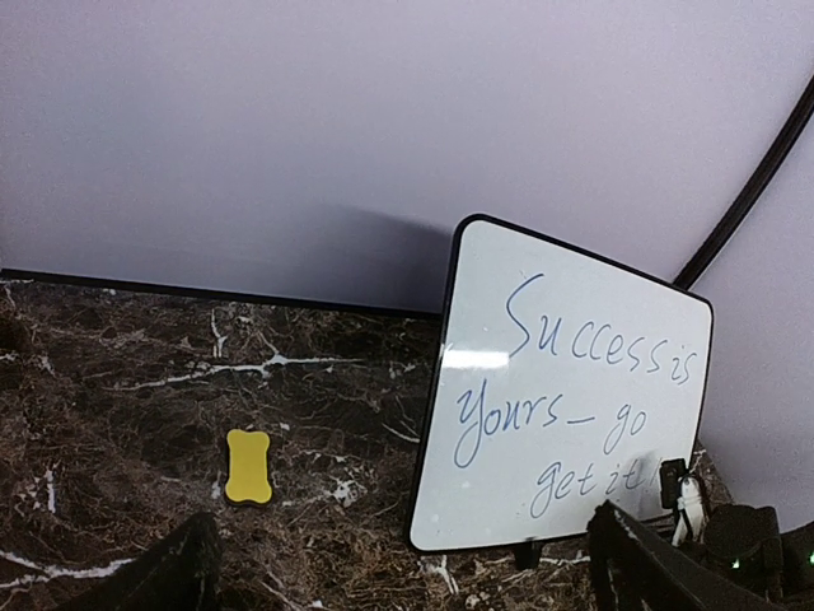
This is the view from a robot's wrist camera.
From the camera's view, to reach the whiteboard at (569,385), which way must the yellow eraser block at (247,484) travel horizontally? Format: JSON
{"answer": "right"}

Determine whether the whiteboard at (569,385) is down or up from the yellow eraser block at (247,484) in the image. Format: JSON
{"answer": "up"}

